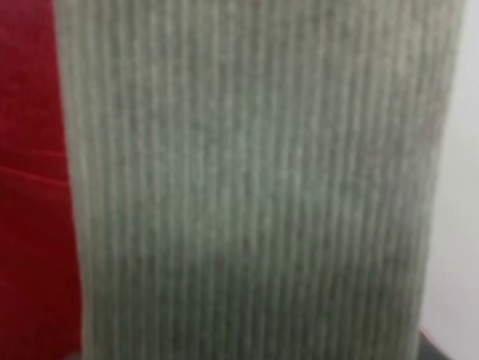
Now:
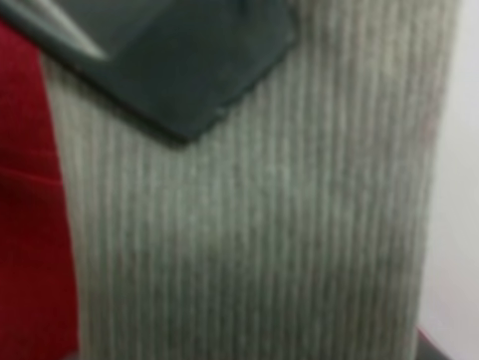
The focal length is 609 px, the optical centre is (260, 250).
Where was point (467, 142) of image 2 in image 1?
[464, 136]
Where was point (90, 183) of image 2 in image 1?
[94, 185]
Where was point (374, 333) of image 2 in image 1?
[382, 335]
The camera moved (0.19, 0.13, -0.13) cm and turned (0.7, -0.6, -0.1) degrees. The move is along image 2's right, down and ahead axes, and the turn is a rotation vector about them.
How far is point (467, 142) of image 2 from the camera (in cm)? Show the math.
Match in image 1: (464, 136)
Lens distortion: small
Corrected for the turn = (464, 136) rotated by (-0.7, 0.6, 0.1) degrees = (471, 144)
Parallax in x = 471 - 467 = 4 px, too small to triangulate
Depth ≈ 44.0 cm
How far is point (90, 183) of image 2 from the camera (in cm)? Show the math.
Match in image 1: (94, 185)
Lens distortion: small
Corrected for the turn = (94, 185) rotated by (-0.7, 0.6, 0.1) degrees = (101, 192)
Parallax in x = 101 - 90 = 11 px
Pixels from centre = 101 - 260 = -159 px
Depth = (focal length * move right - pixels from centre * move ahead) / parallax = (609 * 0.19 - (-159) * (-0.13)) / 11 = (115.71 - 20.67) / 11 = 95.04 / 11 = 8.6 cm
